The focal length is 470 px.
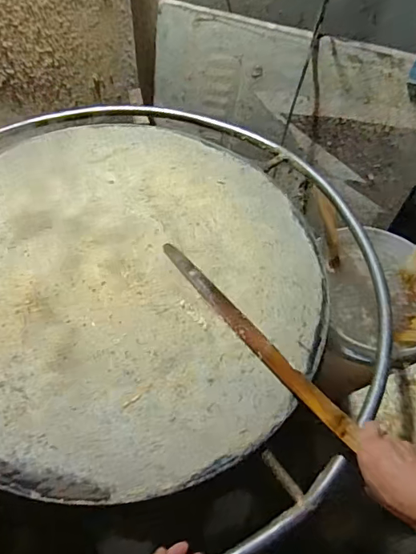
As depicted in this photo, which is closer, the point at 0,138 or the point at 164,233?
the point at 164,233

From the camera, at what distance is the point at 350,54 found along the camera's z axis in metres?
0.913

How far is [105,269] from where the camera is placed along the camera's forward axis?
0.680 meters

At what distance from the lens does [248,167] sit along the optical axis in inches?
32.89

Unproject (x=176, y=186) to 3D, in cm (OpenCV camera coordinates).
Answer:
(-6.0, -14.7, 79.1)

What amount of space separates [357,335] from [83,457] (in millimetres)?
585

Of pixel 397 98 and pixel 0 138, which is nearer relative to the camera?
pixel 0 138

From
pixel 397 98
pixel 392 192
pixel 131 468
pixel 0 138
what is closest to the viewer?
pixel 131 468

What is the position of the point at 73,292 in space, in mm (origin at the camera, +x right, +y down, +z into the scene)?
(-198, 25, 651)

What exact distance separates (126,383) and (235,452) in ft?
0.523

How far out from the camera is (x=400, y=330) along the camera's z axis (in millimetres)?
939

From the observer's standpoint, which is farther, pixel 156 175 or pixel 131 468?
pixel 156 175

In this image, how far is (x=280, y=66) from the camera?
3.134ft

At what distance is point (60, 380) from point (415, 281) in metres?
0.738

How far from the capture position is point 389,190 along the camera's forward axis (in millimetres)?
1084

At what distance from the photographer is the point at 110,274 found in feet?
2.220

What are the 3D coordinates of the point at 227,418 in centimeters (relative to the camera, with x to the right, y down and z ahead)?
(1.9, 18.0, 58.1)

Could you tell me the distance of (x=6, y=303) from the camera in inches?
24.86

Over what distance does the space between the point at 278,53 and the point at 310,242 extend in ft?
1.380

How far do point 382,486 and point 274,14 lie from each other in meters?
1.063

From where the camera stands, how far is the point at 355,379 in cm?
86.3

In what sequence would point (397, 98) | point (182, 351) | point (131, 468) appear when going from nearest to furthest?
point (131, 468) → point (182, 351) → point (397, 98)

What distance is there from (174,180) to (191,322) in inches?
10.80
